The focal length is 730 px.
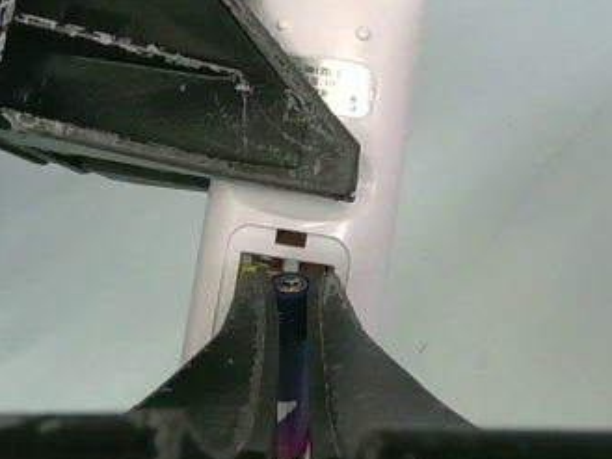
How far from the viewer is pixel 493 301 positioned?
500 mm

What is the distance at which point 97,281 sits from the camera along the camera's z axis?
0.50m

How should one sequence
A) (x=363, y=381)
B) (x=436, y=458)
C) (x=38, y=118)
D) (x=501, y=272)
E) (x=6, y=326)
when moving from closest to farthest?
1. (x=436, y=458)
2. (x=363, y=381)
3. (x=38, y=118)
4. (x=6, y=326)
5. (x=501, y=272)

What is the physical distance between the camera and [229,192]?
0.17m

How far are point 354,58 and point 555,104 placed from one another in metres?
0.51

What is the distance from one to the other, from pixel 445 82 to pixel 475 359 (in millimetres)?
271

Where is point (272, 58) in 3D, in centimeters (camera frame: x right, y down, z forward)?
(-0.7, -3.7, 15.7)

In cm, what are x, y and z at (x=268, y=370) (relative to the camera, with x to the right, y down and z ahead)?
(-0.5, 1.8, 9.5)

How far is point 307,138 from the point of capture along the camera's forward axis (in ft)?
0.51

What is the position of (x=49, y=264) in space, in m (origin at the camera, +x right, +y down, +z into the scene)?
(-0.180, 0.025, 0.509)

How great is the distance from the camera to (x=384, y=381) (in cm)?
9.0

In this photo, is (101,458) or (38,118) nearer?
(101,458)

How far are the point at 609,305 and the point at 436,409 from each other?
0.46 meters

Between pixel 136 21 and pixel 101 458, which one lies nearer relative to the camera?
pixel 101 458

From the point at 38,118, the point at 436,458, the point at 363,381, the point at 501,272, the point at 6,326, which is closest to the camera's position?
the point at 436,458

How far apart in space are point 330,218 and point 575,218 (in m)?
0.43

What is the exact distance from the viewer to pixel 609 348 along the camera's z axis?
48.1 cm

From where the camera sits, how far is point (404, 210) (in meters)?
0.55

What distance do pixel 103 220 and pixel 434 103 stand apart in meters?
0.29

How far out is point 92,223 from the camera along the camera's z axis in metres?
0.53

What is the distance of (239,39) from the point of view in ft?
0.52

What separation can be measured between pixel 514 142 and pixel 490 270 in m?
0.13
